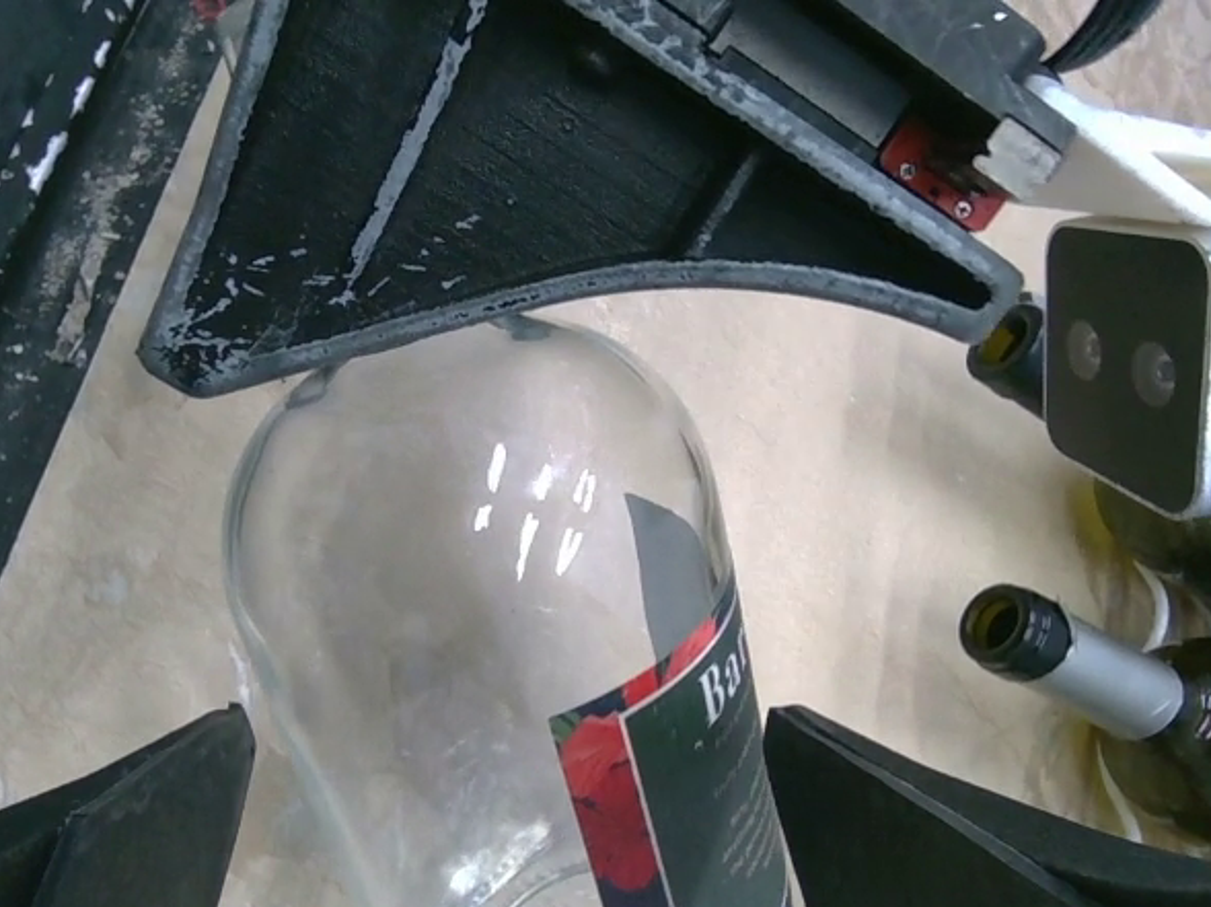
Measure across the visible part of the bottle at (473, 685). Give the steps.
Physical size ≈ 8.2 cm
Opposite edges: (276, 725), (742, 632)
Size in the image = sqrt((742 - 276)^2 + (725 - 632)^2) = 475 px
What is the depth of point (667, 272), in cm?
11.9
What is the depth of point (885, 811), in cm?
9.9
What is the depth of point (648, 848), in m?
0.144
